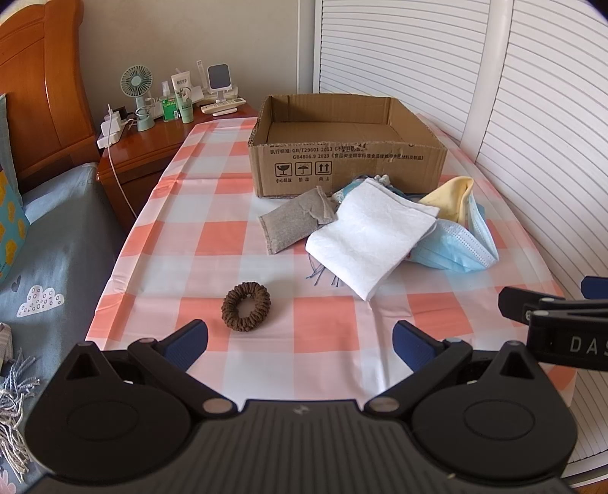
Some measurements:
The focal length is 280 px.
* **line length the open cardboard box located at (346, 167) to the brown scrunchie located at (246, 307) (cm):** 21
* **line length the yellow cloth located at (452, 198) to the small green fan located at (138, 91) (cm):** 87
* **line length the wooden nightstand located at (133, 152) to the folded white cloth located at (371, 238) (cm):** 67
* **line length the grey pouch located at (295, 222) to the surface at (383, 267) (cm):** 11
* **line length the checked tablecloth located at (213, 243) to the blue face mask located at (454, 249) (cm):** 27
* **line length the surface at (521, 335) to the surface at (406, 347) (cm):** 21
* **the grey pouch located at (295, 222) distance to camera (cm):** 31
